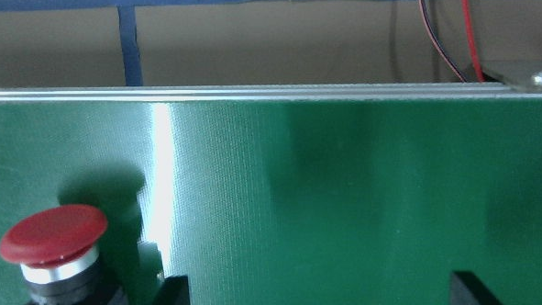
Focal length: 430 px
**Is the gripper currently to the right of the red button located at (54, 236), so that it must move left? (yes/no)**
Yes

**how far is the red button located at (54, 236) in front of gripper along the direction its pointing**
For the fingertips to be even with the red button located at (54, 236), the arm must advance 0.7 cm.

